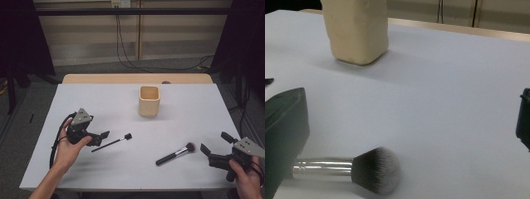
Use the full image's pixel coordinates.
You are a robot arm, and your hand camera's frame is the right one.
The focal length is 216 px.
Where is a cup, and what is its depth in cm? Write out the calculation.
Location: (354, 23)
Opposite edges: (325, 26), (387, 22)
Apparent span = √((387 - 325)² + (26 - 22)²) = 62 px
Actual span ≈ 9.6 cm
Depth = focal length · actual span / apparent span = 216 · 9.6 / 62 = 33.4 cm
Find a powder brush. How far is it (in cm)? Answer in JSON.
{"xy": [374, 170], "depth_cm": 16.5}
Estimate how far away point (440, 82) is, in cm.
30.1
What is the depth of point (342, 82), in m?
0.310
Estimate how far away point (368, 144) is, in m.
0.215
